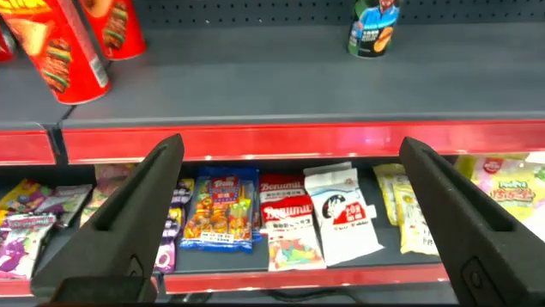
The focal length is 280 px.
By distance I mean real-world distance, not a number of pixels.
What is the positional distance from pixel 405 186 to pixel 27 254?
36.89 inches

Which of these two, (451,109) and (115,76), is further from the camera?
(115,76)

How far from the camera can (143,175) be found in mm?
104

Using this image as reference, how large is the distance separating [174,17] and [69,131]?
0.31 meters

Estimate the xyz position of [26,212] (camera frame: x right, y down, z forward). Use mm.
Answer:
(-617, 149, 704)

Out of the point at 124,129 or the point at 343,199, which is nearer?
the point at 124,129

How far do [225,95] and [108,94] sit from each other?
0.510 ft

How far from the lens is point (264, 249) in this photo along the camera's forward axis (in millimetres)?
649

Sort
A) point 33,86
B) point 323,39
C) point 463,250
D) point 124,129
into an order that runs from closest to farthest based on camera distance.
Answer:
point 463,250 < point 124,129 < point 33,86 < point 323,39

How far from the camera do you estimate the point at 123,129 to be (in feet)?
1.05

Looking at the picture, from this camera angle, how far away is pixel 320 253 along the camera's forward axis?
0.64 m

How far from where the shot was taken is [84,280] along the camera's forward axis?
0.209ft

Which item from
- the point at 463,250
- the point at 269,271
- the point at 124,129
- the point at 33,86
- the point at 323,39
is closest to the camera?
the point at 463,250

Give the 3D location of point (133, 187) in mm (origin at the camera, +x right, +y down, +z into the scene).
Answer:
(-48, 12, 98)

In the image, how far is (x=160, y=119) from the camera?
0.33 metres

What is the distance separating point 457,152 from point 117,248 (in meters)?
0.37

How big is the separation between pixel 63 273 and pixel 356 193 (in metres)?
0.69

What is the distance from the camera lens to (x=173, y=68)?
16.61 inches

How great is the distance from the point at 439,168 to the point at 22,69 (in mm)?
556

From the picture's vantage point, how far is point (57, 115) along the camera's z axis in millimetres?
340

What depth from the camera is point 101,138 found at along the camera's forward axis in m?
0.32

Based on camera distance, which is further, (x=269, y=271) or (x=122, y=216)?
(x=269, y=271)

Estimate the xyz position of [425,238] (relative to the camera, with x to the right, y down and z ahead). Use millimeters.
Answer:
(354, 197, 651)
